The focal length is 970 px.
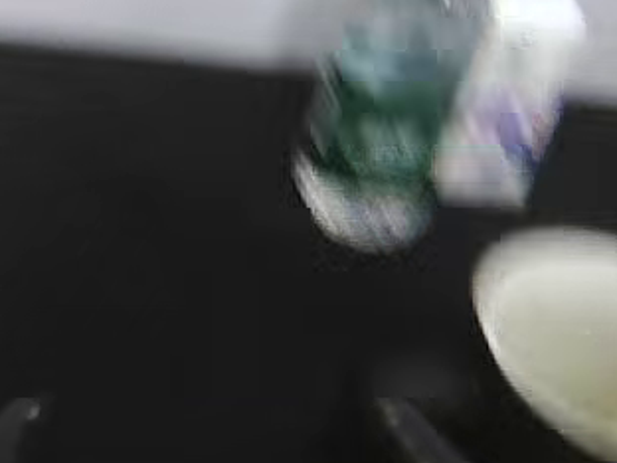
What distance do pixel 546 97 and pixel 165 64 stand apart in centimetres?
19.5

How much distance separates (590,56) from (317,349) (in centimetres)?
28.7

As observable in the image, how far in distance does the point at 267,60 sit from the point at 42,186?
173 mm

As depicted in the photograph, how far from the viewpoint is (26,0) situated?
1.649 feet

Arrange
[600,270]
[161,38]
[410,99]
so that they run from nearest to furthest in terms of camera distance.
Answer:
1. [600,270]
2. [410,99]
3. [161,38]

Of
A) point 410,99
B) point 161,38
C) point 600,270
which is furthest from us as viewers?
point 161,38

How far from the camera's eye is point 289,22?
1.726 feet

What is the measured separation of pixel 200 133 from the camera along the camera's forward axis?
473 millimetres

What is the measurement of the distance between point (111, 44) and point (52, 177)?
12.7 centimetres

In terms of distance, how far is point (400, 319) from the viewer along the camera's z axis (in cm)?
39.7

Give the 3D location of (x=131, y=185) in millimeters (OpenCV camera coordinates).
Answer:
(-79, -21, 429)

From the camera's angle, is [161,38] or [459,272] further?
[161,38]

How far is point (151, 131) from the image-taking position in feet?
1.53

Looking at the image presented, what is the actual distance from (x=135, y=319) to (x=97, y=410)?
0.05 m

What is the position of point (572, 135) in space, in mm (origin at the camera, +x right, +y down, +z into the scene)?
(138, -51, 540)

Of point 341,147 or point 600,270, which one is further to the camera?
point 341,147

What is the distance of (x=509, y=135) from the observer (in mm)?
459

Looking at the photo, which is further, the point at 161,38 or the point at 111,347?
the point at 161,38

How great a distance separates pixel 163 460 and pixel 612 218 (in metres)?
0.27

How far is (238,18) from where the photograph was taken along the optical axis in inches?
20.53

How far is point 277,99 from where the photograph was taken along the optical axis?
0.51 m

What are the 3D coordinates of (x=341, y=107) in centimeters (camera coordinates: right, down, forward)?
(1.3, -5.0, 39.6)

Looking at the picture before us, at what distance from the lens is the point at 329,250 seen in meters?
0.42
